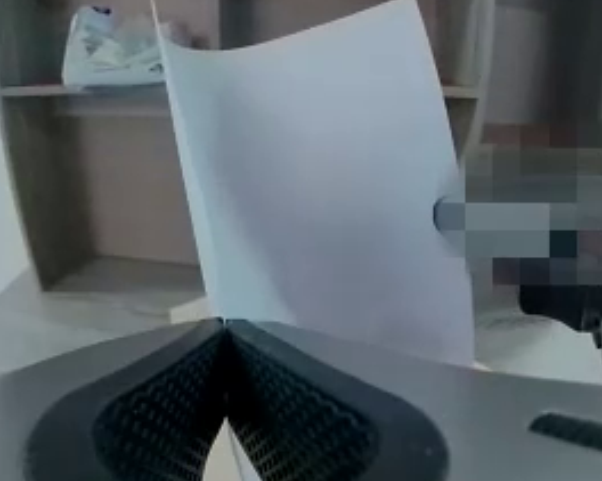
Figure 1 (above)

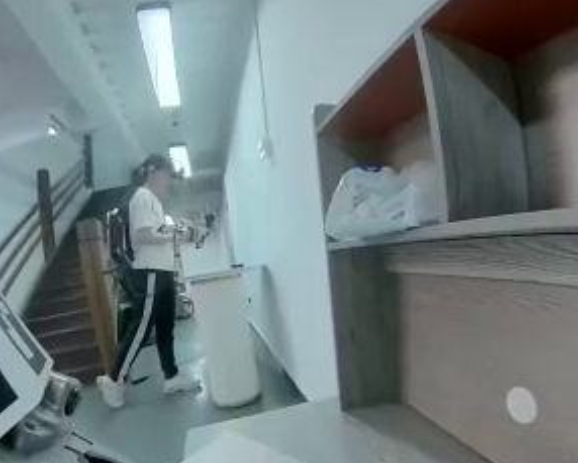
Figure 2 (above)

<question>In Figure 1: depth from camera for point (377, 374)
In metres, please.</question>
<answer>0.084</answer>
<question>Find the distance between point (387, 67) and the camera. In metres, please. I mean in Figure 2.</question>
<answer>0.370</answer>
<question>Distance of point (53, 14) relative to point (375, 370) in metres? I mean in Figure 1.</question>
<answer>0.612</answer>
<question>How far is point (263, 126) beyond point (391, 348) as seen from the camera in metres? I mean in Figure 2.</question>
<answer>1.176</answer>
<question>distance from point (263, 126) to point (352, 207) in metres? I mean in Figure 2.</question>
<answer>1.455</answer>
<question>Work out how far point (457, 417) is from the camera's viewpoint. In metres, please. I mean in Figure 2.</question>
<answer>0.384</answer>
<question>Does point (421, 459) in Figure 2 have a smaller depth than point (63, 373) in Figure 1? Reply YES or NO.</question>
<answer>NO.</answer>
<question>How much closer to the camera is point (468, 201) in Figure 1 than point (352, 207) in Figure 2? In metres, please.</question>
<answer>0.229</answer>
